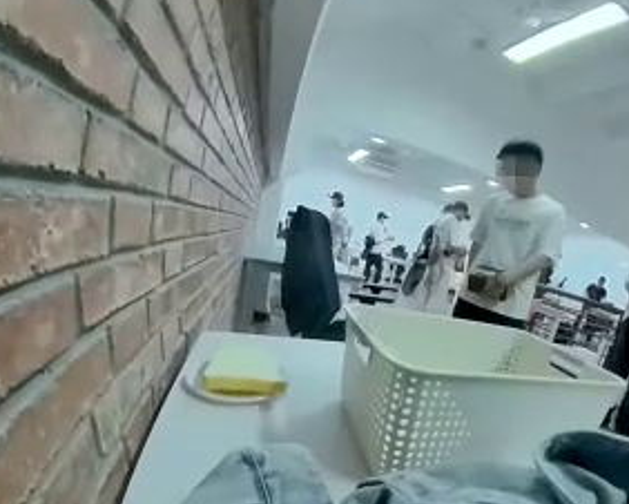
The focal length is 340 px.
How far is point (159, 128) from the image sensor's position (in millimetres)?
402

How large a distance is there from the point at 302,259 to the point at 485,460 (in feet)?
5.090

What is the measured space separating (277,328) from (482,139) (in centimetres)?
287.6

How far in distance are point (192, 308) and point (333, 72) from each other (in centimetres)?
314.1

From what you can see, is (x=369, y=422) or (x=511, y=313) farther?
(x=511, y=313)

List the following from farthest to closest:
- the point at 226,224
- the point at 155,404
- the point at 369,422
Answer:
the point at 226,224
the point at 155,404
the point at 369,422

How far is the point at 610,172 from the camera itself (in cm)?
335.3

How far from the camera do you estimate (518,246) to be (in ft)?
4.391

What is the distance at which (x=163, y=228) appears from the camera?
48.8 centimetres

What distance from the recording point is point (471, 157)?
11.409ft

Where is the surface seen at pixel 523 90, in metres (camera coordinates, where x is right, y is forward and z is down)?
(2.092, 3.310, -1.953)

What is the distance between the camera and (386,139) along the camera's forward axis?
348.0 centimetres

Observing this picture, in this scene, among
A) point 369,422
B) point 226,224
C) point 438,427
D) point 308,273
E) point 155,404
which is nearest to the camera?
point 438,427

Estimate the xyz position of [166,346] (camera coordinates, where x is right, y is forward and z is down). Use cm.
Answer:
(-23.3, 51.9, 13.2)

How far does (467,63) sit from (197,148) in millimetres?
3620

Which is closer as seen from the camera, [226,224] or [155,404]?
[155,404]

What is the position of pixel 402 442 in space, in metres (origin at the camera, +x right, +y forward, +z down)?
(0.072, 0.259, 0.168)

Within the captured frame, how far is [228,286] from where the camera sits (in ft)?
4.648

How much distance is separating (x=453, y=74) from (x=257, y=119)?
8.967 feet

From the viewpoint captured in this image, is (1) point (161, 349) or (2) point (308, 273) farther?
(2) point (308, 273)

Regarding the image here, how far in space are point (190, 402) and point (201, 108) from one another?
1.446 ft

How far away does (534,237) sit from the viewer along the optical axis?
50.96 inches

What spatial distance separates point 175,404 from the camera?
406 mm
